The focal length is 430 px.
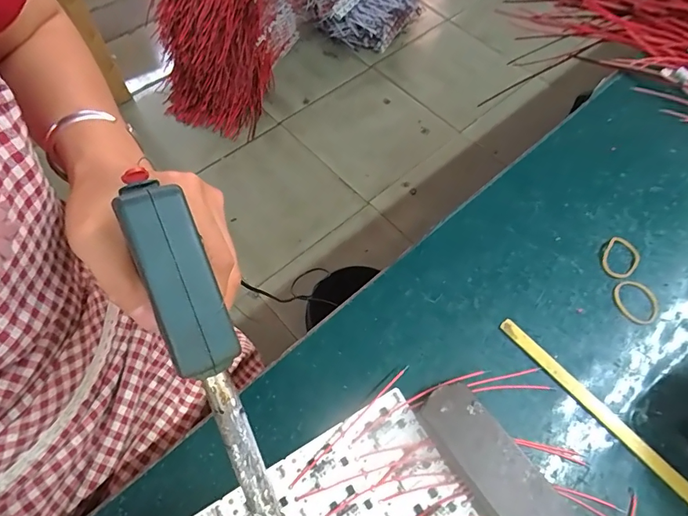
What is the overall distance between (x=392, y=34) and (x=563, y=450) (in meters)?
1.585

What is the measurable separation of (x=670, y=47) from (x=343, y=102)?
3.825 feet

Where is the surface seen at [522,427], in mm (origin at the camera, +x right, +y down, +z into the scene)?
(110, 105, 263)

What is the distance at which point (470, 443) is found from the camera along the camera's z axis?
24.1 cm

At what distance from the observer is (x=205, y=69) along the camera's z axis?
1275mm

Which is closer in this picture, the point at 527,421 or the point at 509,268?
the point at 527,421

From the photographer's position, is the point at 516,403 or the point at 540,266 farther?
the point at 540,266

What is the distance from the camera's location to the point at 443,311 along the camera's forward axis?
0.295 m

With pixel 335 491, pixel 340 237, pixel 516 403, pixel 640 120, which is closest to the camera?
pixel 335 491

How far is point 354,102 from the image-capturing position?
1.462 meters

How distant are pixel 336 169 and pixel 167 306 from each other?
1.146 meters

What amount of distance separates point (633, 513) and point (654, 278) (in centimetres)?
15.7

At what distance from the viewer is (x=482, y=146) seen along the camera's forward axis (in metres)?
1.222

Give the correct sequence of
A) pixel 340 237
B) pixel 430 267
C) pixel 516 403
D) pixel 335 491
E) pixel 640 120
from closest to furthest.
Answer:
pixel 335 491 → pixel 516 403 → pixel 430 267 → pixel 640 120 → pixel 340 237

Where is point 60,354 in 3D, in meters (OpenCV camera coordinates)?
(-0.198, 0.068, 0.298)

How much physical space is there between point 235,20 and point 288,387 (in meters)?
1.291

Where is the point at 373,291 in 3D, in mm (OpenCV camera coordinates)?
(21, 24, 300)

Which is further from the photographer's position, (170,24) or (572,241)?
(170,24)

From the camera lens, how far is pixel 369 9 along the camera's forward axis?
151.1cm

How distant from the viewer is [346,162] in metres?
1.298

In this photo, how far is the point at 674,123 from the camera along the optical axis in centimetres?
36.9

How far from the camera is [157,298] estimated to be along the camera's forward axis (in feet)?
0.567

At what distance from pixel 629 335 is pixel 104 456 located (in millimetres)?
374
